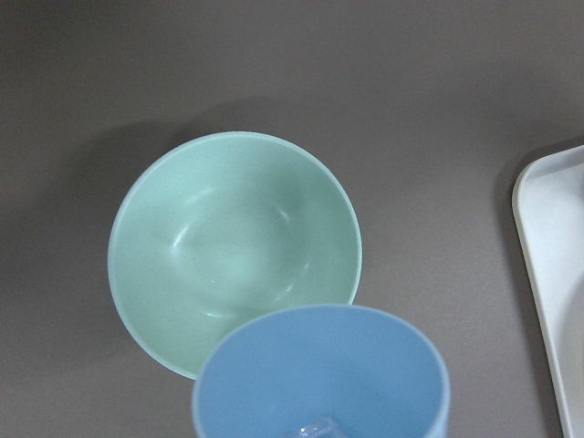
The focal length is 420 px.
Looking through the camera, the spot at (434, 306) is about thirty centimetres away.
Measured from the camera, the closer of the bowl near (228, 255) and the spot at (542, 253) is the bowl near (228, 255).
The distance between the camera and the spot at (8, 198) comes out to twenty-five centimetres.
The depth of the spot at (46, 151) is twenty-six centimetres.
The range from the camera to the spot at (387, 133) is thirty centimetres.
